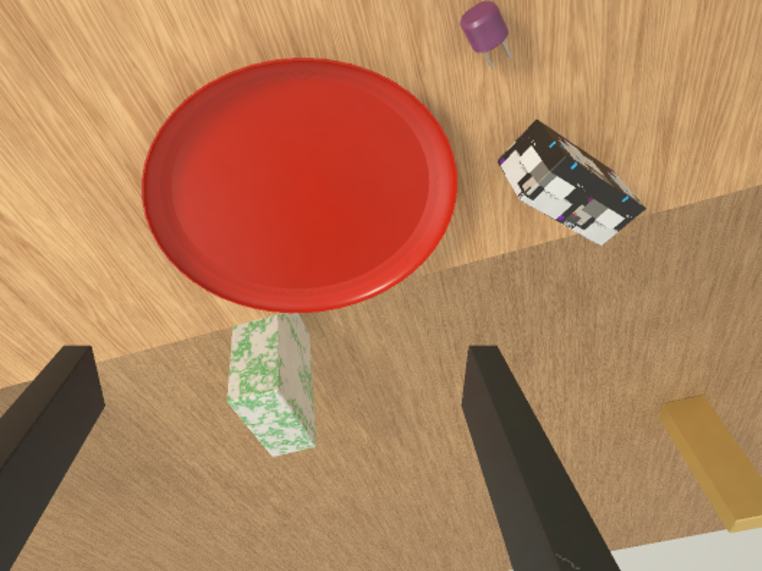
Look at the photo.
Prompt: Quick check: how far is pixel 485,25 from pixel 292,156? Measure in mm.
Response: 161 mm

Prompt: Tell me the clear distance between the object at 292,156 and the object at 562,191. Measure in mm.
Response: 36 mm

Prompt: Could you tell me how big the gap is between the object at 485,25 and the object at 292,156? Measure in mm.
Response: 47 mm

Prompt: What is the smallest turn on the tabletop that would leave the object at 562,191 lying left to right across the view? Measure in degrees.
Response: 37°

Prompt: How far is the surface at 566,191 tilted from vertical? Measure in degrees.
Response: 90°

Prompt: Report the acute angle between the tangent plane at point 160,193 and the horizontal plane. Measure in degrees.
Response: 24°

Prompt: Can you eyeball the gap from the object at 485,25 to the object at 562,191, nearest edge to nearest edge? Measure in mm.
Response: 66 mm

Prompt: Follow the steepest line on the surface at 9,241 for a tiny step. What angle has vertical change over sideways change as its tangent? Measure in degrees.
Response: 0°

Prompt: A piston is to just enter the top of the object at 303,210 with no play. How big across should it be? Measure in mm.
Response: 244 mm

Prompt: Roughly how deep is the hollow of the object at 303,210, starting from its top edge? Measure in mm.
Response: 13 mm

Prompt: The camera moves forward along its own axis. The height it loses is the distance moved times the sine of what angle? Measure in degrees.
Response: 43°

